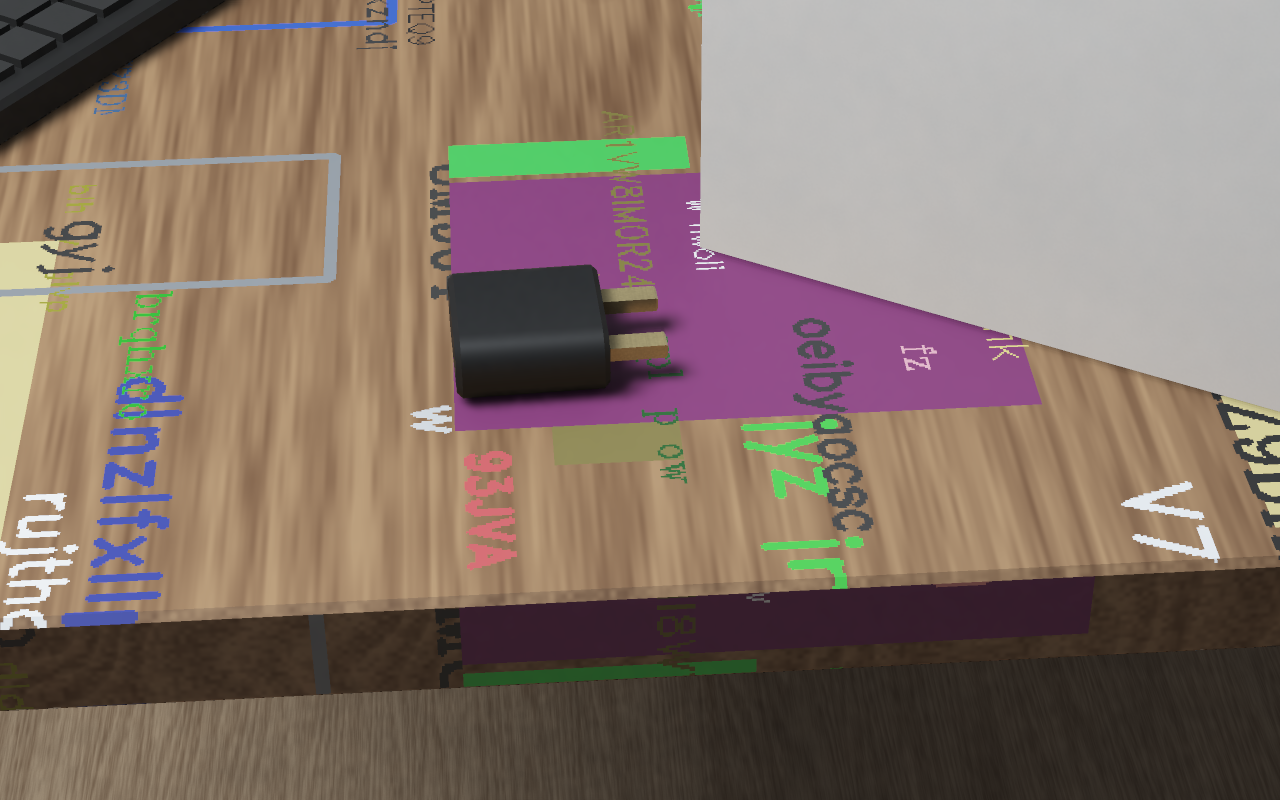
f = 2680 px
> Find the depth of the charger at pixel (542,330). Report lengths in centimeters. Leave out the unit.
69.4
> Find the depth of the point at (1238,246). Report lengths in centimeters. Leave out the unit.
67.3
> Find the depth of the point at (193,2). Report lengths in centimeters. Leave out the unit.
86.5
> Find the depth of the point at (720,701). Report lengths in centimeters. Leave out the unit.
168.4
> Find the depth of the point at (834,767). Report lengths in centimeters. Leave out the unit.
163.5
> Find the depth of the point at (1061,85). Report lengths in centimeters. Leave out the unit.
67.3
